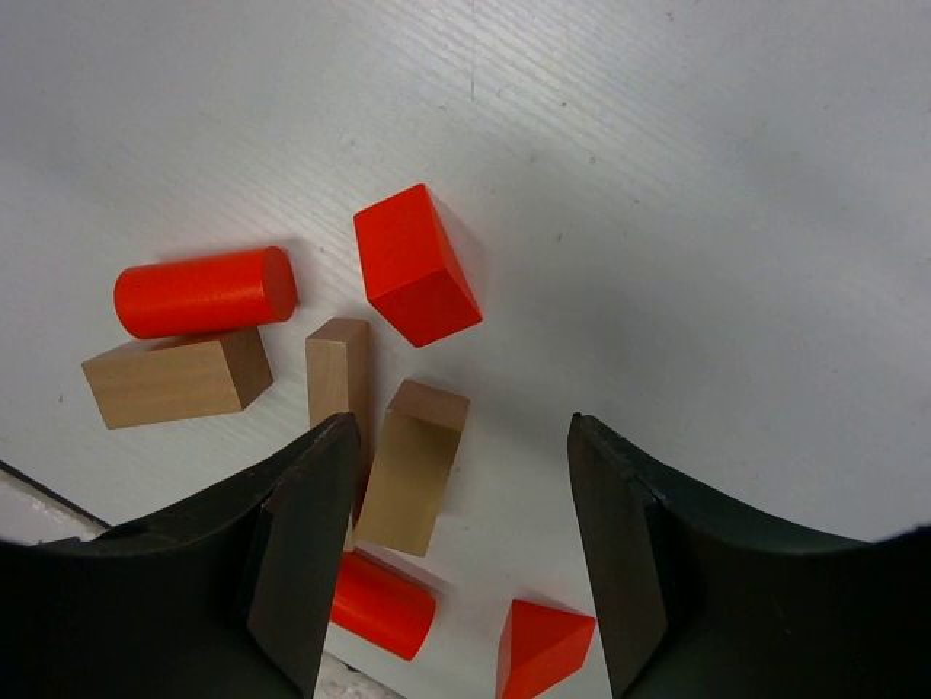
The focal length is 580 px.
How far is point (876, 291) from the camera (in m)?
0.171
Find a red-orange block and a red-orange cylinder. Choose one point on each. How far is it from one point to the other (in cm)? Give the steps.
Red-orange block: pixel (412, 273), depth ~ 16.5 cm
Red-orange cylinder: pixel (237, 290), depth ~ 16.9 cm
Gap in the image plane ~ 5.2 cm
Depth gap = 16.9 - 16.5 = 0.4 cm
Distance = sqrt(gap in the image plane**2 + depth gap**2) = sqrt(5.2**2 + 0.4**2) = 5.2 cm
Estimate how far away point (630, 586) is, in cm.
9.2
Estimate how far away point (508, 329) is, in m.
0.187
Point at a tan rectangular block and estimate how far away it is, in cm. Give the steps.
Pixel: (150, 382)
Opposite edges: (172, 338), (183, 418)
Span in the image = sqrt((183 - 172)**2 + (418 - 338)**2) = 81 px
Real span ~ 2.5 cm
Distance = focal length * real span / span in the image = 580 * 2.5 / 81 = 17.9 cm
